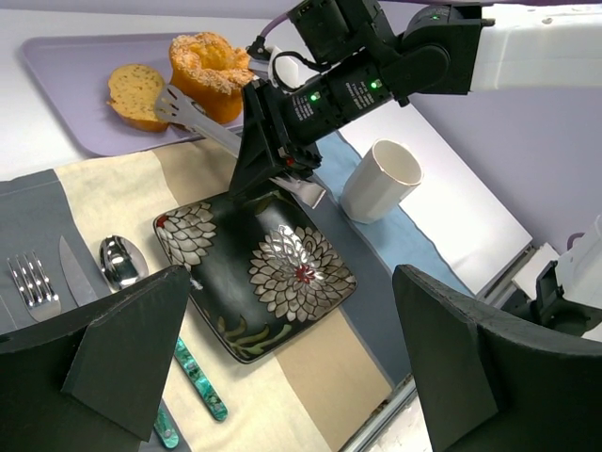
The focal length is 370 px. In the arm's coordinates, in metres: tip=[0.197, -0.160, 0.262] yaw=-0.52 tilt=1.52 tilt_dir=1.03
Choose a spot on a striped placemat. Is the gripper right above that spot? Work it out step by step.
Striped placemat: at (103, 188)
Where the gripper would land: (190, 398)
Gap right in the image ≈ -0.132 m
Gap up in the image ≈ 0.207 m
Image right, in the arm's axes = (cos(yaw), sin(yaw)) = (cos(-0.52), sin(-0.52)) = (0.868, -0.497)
Image up, in the arm's axes = (-sin(yaw), cos(yaw)) = (0.497, 0.868)
Move = gap right × image right + gap up × image up = -0.132 × (0.868, -0.497) + 0.207 × (0.497, 0.868) = (-0.012, 0.245) m
Target = tip + move = (0.197, -0.160) + (-0.012, 0.245) = (0.185, 0.085) m
Length of the move = √((-0.012)² + 0.245²) = 0.245 m
Lined up (within 0.02 m)? 0.245 ≥ 0.02, so no
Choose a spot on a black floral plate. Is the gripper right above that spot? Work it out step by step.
Black floral plate: at (221, 282)
Where the gripper would land: (190, 398)
Gap right in the image ≈ 0.013 m
Gap up in the image ≈ 0.119 m
Image right, in the arm's axes = (cos(yaw), sin(yaw)) = (cos(-0.52), sin(-0.52)) = (0.868, -0.497)
Image up, in the arm's axes = (-sin(yaw), cos(yaw)) = (0.497, 0.868)
Move = gap right × image right + gap up × image up = 0.013 × (0.868, -0.497) + 0.119 × (0.497, 0.868) = (0.070, 0.097) m
Target = tip + move = (0.197, -0.160) + (0.070, 0.097) = (0.267, -0.063) m
Length of the move = √(0.070² + 0.097²) = 0.120 m
Lined up (within 0.02 m)? 0.120 ≥ 0.02, so no
